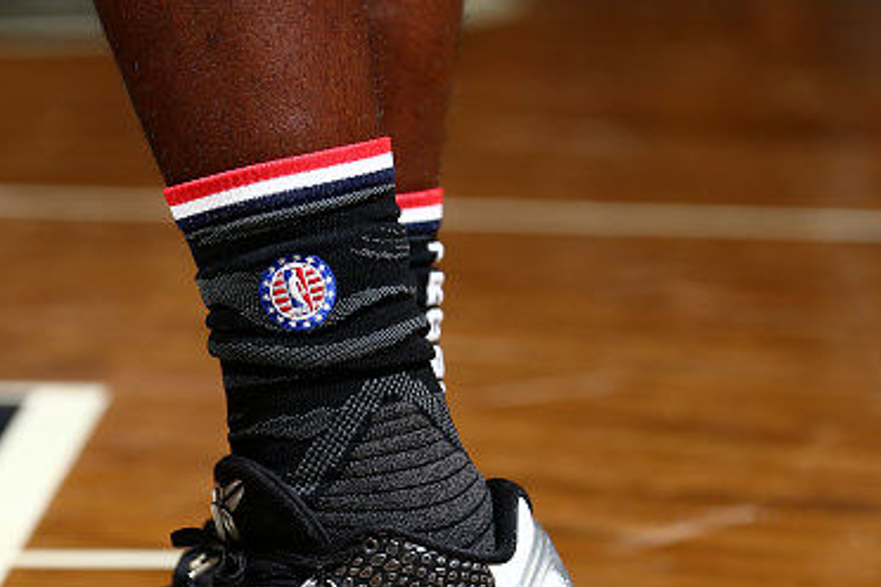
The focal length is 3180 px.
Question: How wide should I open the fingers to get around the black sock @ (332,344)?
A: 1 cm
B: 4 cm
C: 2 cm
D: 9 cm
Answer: D

